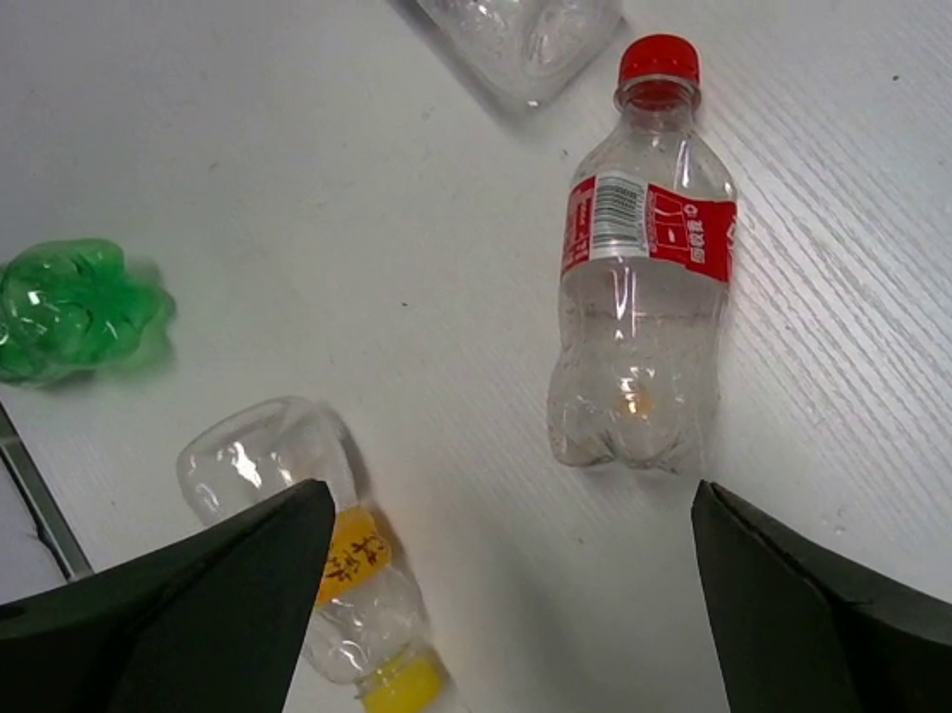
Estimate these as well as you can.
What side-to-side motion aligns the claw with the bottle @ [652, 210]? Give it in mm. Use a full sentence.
The side-to-side move that centers the gripper on the bottle @ [652, 210] is 43 millimetres to the right.
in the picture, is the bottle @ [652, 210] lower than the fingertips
No.
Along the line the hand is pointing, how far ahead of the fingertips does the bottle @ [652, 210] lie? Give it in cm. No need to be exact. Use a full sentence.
In the pointing direction, the distance still to close between the jaws and the bottle @ [652, 210] is 12 centimetres.
